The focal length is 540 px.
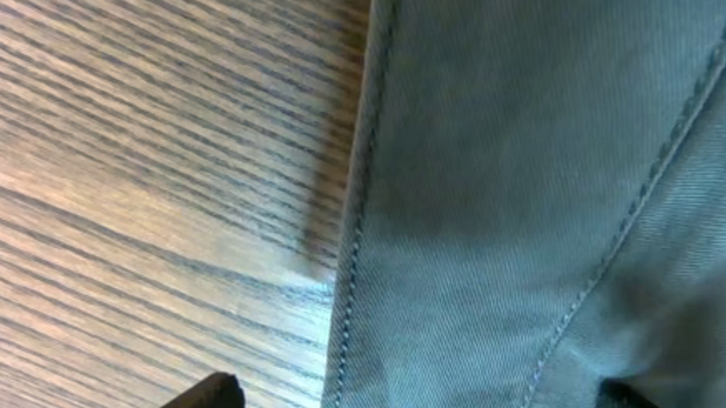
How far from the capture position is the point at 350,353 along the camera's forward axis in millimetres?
115

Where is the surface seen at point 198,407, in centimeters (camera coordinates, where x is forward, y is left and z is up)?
(8.1, 2.4, -3.0)

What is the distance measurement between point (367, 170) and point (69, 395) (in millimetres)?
125

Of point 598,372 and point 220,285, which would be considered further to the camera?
point 220,285

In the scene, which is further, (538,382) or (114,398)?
(114,398)

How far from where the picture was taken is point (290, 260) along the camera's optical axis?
113 mm

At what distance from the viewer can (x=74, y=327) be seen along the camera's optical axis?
146 millimetres

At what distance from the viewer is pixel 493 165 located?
0.086 m

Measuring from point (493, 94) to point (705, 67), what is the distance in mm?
30

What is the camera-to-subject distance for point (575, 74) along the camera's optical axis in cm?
7.6

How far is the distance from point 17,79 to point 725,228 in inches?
5.07

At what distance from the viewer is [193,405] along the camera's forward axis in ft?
0.267

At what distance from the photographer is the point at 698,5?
0.220 feet

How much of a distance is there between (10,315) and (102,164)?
0.065 metres

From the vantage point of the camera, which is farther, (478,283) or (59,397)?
(59,397)

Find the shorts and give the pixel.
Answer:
(588, 162)

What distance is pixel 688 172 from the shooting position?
77 millimetres

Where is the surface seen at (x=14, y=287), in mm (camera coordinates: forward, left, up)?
(144, 86, -21)
